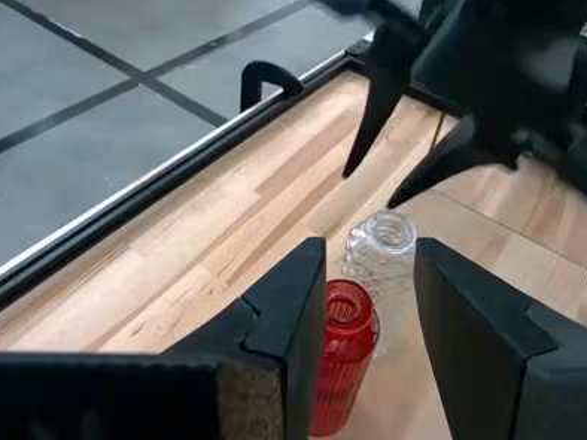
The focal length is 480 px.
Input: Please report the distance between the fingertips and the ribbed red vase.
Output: about 18 cm
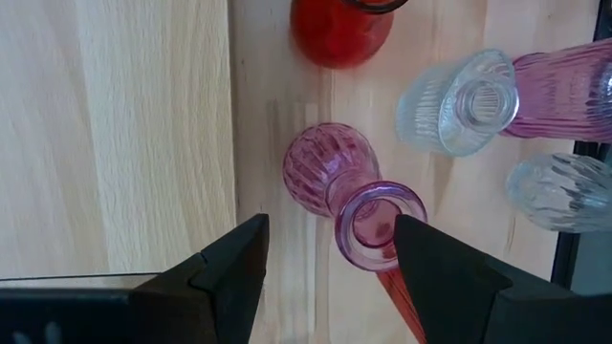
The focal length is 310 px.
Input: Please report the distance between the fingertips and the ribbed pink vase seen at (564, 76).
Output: about 18 cm
